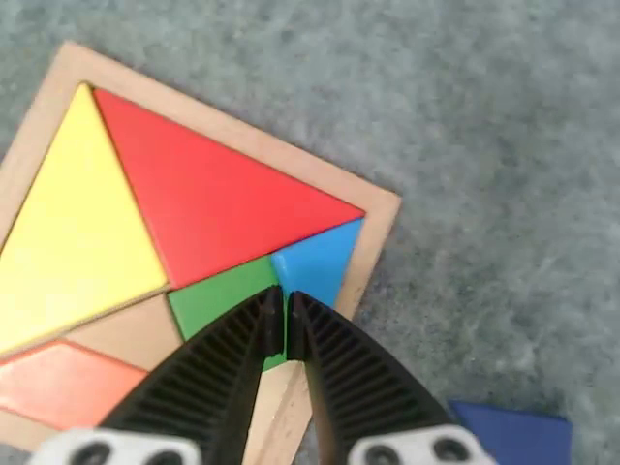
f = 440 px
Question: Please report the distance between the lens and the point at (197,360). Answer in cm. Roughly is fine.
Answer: 10

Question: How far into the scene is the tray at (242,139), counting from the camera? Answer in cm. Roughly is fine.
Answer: 15

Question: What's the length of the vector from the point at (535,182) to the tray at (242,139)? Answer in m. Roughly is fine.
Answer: 0.11

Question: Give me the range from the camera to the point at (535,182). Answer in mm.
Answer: 172

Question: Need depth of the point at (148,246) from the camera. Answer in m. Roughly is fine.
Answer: 0.14

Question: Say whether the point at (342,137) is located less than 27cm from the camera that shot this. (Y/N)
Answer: Y

